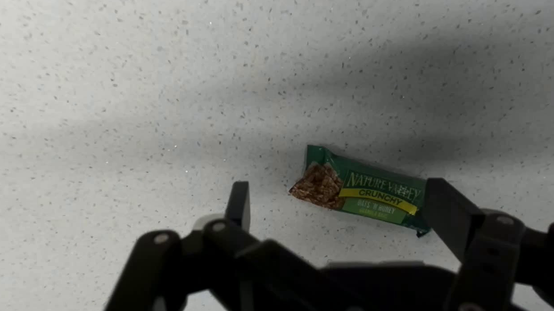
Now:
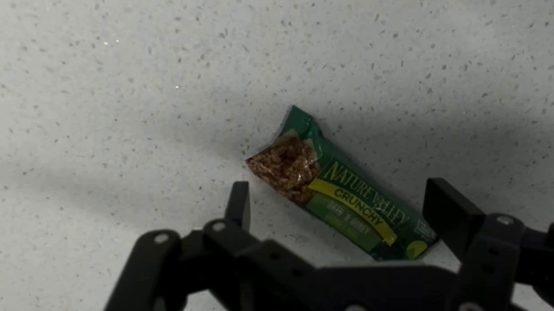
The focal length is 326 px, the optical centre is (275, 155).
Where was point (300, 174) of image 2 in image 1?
[330, 189]
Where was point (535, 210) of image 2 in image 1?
[522, 147]
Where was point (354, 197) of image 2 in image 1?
[374, 191]
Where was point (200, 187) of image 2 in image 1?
[264, 218]
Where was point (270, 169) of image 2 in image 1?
[308, 191]
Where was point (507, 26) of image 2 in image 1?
[441, 32]
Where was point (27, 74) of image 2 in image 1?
[127, 187]
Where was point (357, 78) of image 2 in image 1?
[345, 108]
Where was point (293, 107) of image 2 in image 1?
[308, 146]
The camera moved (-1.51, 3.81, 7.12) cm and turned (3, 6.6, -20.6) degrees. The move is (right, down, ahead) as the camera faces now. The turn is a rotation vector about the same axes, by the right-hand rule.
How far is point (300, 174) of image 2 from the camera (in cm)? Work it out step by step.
In image 1: (330, 189)
Lens distortion: small
Corrected for the turn = (330, 189) rotated by (-3, -6.6, 20.6) degrees = (275, 216)
Parallax in y = 216 - 174 = 42 px
Pixels from centre = 216 - 155 = 61 px
Depth = (focal length × move down - pixels from centre × move ahead) / parallax = (326 × 3.81 - 61 × 7.12) / 42 = (1242.06 - 434.32) / 42 = 807.74 / 42 = 19.2 cm
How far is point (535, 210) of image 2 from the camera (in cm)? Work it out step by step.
In image 1: (522, 147)
Lens distortion: small
Corrected for the turn = (522, 147) rotated by (-3, -6.6, 20.6) degrees = (455, 239)
Parallax in x = 455 - 535 = -80 px
Pixels from centre = 455 - 275 = 180 px
Depth = (focal length × move right - pixels from centre × move ahead) / parallax = (326 × (-1.51) - 180 × 7.12) / (-80) = (-492.26 - 1281.6) / (-80) = -1773.86 / (-80) = 22.2 cm
